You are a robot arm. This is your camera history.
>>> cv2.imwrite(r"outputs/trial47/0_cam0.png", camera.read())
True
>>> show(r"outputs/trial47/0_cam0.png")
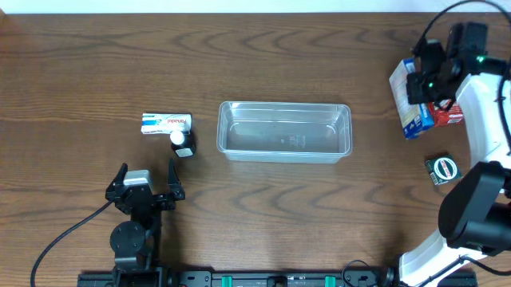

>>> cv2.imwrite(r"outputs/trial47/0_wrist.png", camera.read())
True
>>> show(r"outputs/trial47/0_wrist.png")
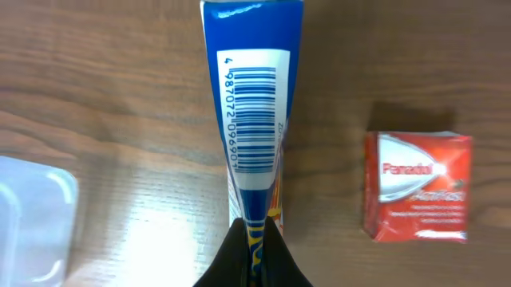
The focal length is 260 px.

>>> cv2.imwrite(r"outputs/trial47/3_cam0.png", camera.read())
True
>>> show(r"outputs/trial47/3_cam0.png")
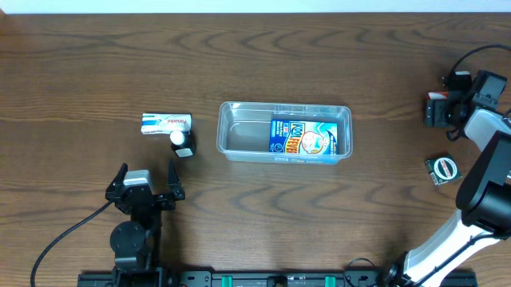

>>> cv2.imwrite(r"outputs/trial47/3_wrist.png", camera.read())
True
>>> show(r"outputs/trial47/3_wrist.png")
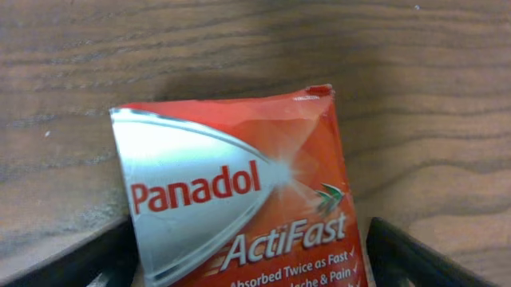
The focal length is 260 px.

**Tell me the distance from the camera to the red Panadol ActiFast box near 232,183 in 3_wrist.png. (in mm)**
approx. 72 mm

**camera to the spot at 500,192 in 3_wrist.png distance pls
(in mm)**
approx. 136 mm

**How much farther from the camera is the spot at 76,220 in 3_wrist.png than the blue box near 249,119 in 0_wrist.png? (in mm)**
24 mm

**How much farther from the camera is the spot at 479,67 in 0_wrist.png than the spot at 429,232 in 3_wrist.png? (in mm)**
99 mm

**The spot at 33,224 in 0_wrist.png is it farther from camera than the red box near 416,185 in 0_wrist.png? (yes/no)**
yes

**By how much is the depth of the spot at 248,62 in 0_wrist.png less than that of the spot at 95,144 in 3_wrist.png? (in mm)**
29 mm

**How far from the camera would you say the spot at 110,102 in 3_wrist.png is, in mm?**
approx. 105 mm

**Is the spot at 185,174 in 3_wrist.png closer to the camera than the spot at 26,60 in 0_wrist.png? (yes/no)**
yes

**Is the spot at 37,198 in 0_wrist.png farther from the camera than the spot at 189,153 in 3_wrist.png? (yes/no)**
yes

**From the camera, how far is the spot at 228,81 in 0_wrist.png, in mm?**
approx. 75 mm

